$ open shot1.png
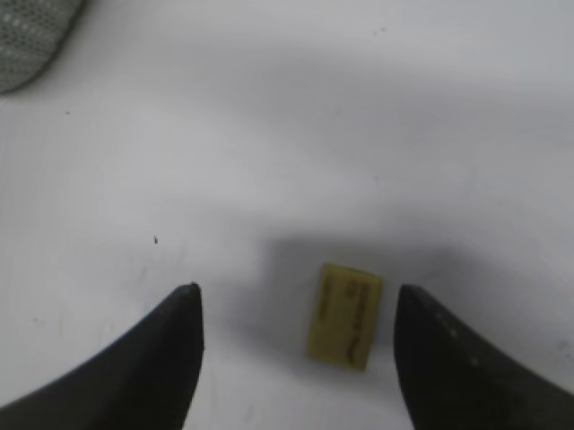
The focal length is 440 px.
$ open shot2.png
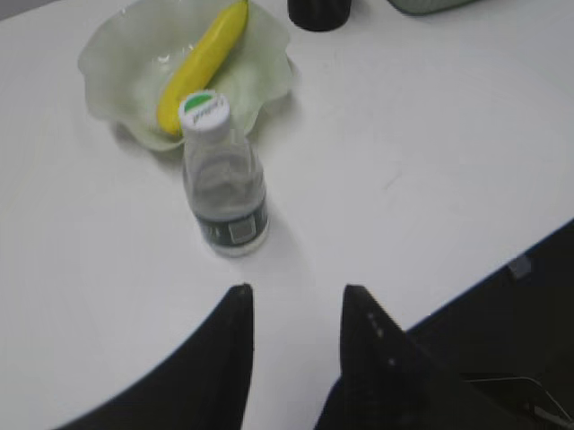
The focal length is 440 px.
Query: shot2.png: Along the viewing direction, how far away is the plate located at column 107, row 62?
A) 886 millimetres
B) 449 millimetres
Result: B) 449 millimetres
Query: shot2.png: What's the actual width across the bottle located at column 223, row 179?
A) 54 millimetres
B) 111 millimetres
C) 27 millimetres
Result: A) 54 millimetres
